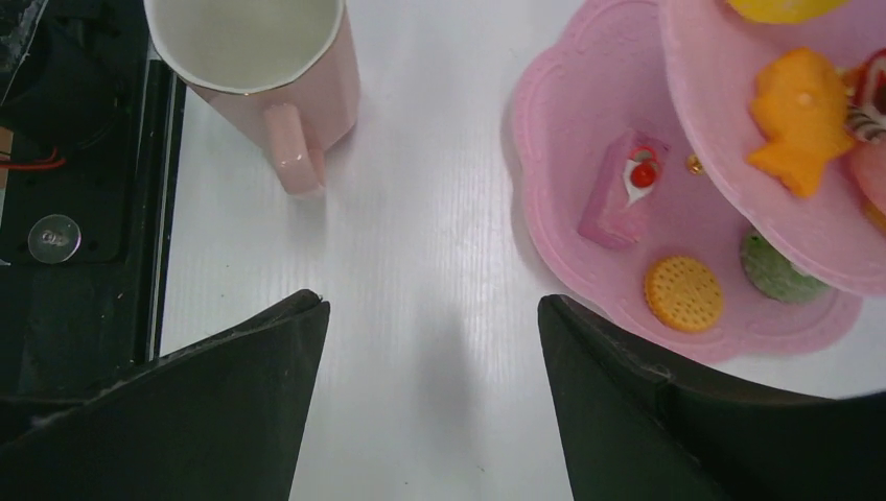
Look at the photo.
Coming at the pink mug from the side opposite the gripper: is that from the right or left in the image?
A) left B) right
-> A
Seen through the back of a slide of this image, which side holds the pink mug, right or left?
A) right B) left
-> A
